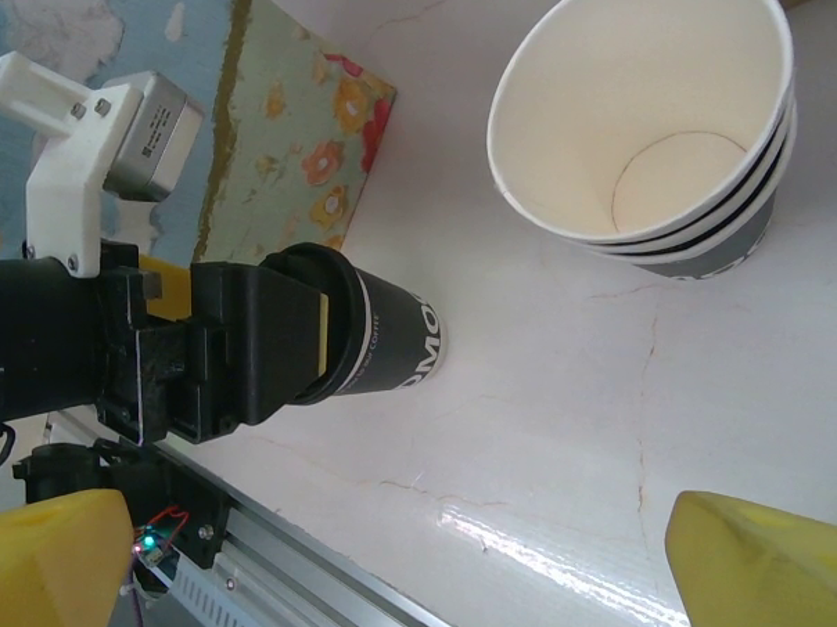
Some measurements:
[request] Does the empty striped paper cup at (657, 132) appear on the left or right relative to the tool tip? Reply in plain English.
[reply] From the hand's current position, the empty striped paper cup at (657, 132) is to the right.
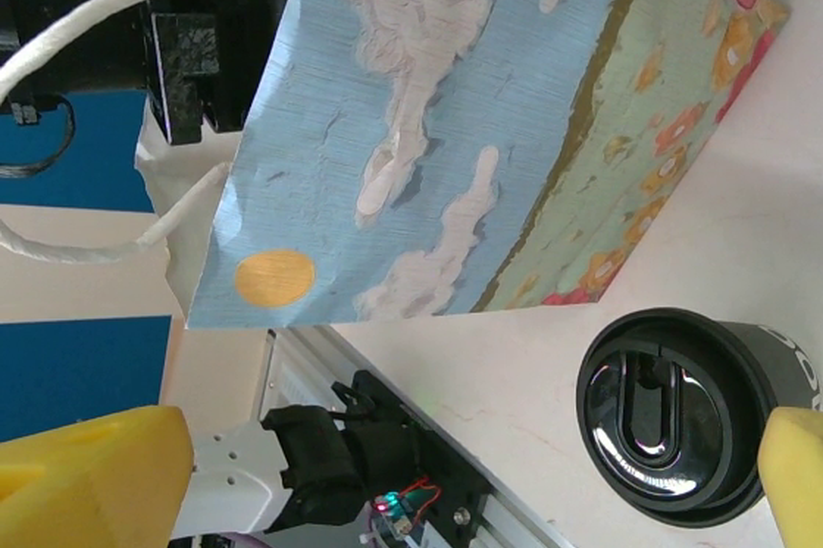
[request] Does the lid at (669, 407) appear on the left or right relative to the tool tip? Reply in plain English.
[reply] From the hand's current position, the lid at (669, 407) is to the right.
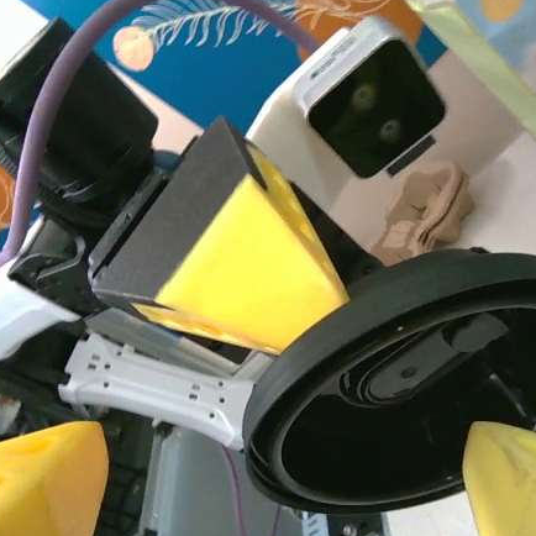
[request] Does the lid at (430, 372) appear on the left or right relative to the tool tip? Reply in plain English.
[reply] From the hand's current position, the lid at (430, 372) is to the right.
